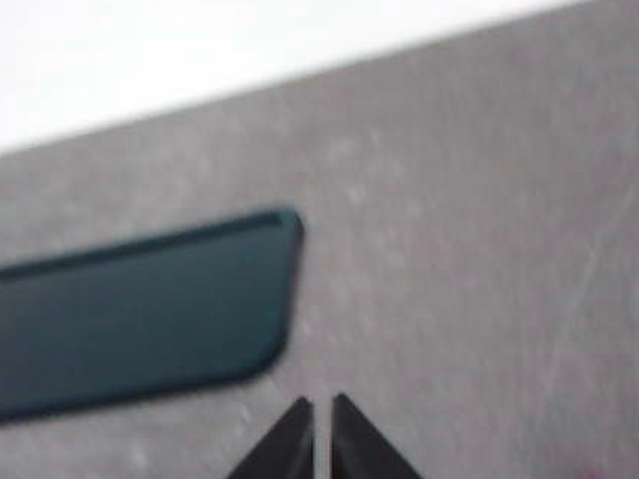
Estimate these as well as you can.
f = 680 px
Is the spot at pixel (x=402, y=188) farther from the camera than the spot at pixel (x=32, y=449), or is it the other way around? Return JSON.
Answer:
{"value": "spot at pixel (x=402, y=188)"}
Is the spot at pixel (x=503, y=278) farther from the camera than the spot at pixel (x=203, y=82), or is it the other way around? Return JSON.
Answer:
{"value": "spot at pixel (x=203, y=82)"}
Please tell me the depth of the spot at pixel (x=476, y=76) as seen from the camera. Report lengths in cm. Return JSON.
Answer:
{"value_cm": 60.0}
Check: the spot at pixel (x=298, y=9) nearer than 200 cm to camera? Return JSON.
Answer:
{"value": true}
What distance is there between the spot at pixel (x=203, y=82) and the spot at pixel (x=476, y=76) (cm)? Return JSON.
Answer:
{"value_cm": 29.2}
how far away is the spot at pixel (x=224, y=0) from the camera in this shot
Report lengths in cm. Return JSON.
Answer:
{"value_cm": 68.2}
